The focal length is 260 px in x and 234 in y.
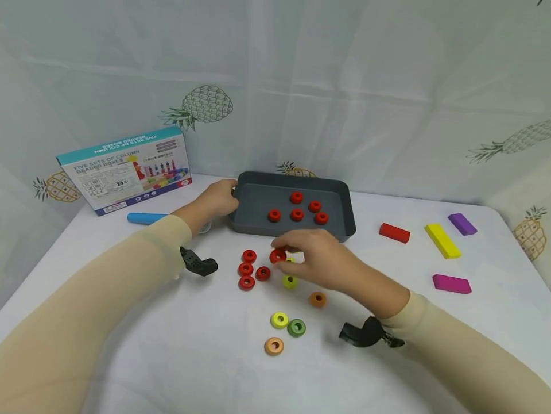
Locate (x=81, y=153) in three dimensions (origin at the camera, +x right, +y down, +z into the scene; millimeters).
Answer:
(-347, -106, 454)

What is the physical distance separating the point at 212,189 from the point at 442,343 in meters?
0.420

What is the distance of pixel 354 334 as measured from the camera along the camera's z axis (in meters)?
0.366

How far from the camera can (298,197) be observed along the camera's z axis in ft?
2.067

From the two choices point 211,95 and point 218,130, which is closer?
point 211,95

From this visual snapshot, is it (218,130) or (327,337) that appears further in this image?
(218,130)

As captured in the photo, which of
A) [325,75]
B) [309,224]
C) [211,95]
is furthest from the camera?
[309,224]

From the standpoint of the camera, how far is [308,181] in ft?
2.178

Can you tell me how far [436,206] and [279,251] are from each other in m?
0.459

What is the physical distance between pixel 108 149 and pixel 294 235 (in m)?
0.378

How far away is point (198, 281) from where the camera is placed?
0.478 m

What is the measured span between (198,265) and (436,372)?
357 millimetres

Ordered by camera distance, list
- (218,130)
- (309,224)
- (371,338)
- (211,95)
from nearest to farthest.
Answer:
(371,338), (211,95), (218,130), (309,224)

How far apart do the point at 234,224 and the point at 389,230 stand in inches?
13.73

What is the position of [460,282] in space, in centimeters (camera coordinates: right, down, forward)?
(35.9, 16.3, 52.4)

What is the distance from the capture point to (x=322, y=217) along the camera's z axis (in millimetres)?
590

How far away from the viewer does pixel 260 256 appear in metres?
0.517

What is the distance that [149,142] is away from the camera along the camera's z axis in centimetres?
50.2

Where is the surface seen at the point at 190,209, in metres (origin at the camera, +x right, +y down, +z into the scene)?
(-0.141, 0.005, 0.425)

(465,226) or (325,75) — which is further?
(465,226)

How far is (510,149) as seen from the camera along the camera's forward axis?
1.794 ft

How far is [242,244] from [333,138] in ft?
0.999

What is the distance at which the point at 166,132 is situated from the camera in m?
0.517
